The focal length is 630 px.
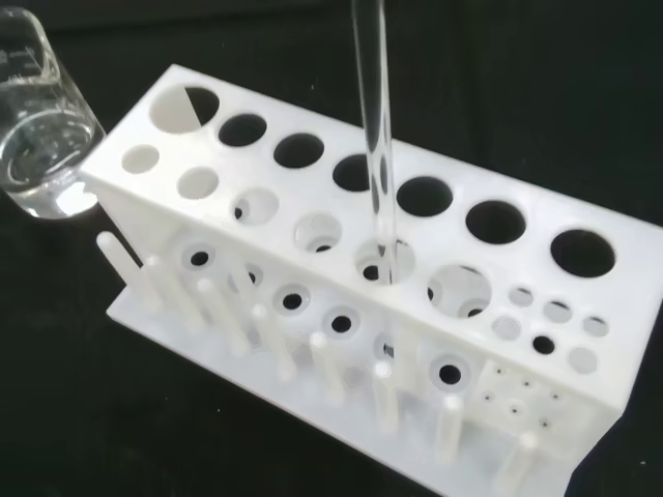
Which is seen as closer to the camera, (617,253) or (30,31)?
(617,253)

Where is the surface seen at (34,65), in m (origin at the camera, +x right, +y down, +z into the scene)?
(-0.165, -0.101, 0.351)

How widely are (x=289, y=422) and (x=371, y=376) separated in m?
0.043

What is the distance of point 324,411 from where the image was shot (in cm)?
28.6

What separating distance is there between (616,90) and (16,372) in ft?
1.195

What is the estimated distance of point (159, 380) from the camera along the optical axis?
1.011 ft

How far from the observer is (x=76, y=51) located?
447 mm

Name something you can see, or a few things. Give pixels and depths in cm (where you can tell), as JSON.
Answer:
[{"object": "white test tube rack", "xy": [312, 312], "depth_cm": 31.3}, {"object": "clear glass rod", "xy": [373, 136]}, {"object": "small glass beaker", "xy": [36, 124]}]

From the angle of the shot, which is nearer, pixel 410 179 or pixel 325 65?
pixel 410 179

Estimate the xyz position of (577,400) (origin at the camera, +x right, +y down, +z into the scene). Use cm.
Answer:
(7.7, 4.8, 20.1)

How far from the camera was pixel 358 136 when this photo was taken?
0.262 metres

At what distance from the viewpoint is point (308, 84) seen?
0.406 m

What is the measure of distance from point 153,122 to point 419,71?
18.8 cm

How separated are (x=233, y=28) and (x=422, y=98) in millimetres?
149

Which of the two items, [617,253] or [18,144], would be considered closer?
[617,253]

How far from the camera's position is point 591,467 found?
0.267 meters

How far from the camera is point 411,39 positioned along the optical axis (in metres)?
0.418

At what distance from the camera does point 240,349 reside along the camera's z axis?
29.9cm
